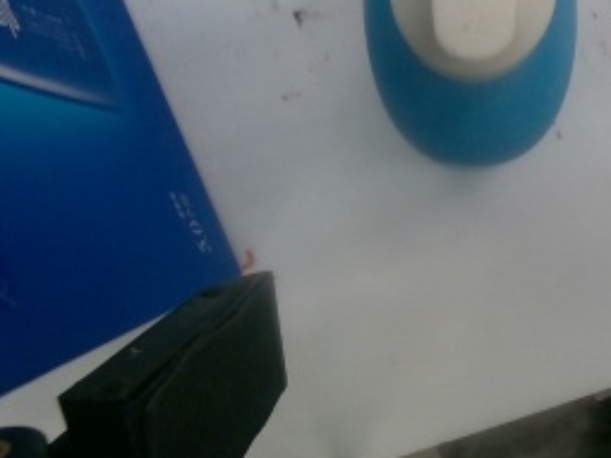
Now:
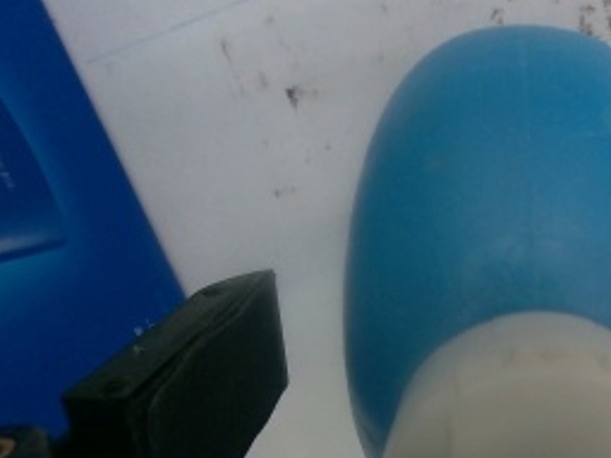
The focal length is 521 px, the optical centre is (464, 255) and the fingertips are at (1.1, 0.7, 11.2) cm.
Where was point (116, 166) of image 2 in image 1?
[152, 75]
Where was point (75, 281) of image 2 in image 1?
[126, 141]
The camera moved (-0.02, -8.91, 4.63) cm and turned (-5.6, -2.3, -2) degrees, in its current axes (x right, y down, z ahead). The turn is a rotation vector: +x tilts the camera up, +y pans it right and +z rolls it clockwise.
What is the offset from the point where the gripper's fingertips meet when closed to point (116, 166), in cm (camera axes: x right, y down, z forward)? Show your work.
In image 1: (152, 75)
Lens distortion: small
Without the rotation = (152, 75) rotated by (5.6, 2.3, 2) degrees = (175, 10)
Shift in y = 10 - 166 = -156 px
Pixels from centre = 10 - 255 = -245 px
Depth = (focal length · move down - pixels from centre · move ahead) / shift = (521 · (-8.91) - (-245) · 4.63) / (-156) = (-4642.11 - (-1134.35)) / (-156) = -3507.76 / (-156) = 22.5 cm
Right of the camera ≈ -15.2 cm
Down from the camera ≈ -3.9 cm
Offset = (right, down, depth) - fingertips = (-15.2, -3.9, 22.5) - (1.1, 0.7, 11.2) = (-16.3, -4.6, 11.3) cm
Is that point where the fingertips would close? no
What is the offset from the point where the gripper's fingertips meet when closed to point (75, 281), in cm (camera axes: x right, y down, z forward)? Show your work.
In image 1: (126, 141)
Lens distortion: small
Without the rotation = (126, 141) rotated by (5.6, 2.3, 2) degrees = (151, 78)
Shift in y = 78 - 281 = -203 px
Pixels from centre = 78 - 255 = -177 px
Depth = (focal length · move down - pixels from centre · move ahead) / shift = (521 · (-8.91) - (-177) · 4.63) / (-203) = (-4642.11 - (-819.51)) / (-203) = -3822.6 / (-203) = 18.8 cm
Right of the camera ≈ -14.2 cm
Down from the camera ≈ 0.9 cm
Offset = (right, down, depth) - fingertips = (-14.2, 0.9, 18.8) - (1.1, 0.7, 11.2) = (-15.3, 0.2, 7.6) cm
Is that point where the fingertips would close? no
